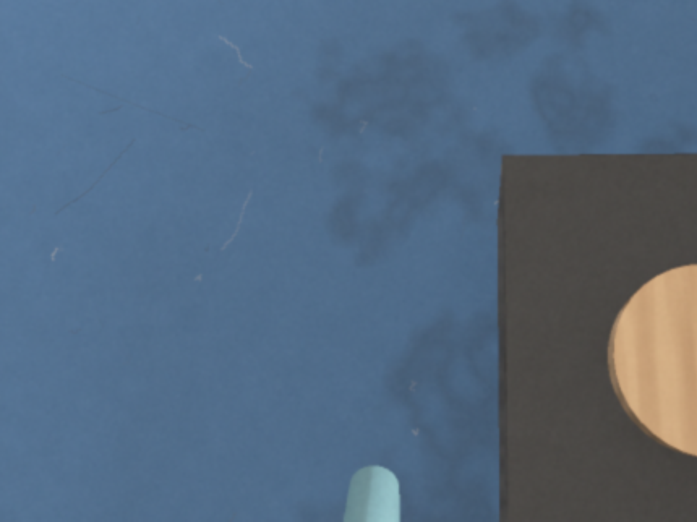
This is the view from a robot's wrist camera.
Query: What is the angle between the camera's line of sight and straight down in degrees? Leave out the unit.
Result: 16
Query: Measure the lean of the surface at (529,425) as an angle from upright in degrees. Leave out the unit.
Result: 90
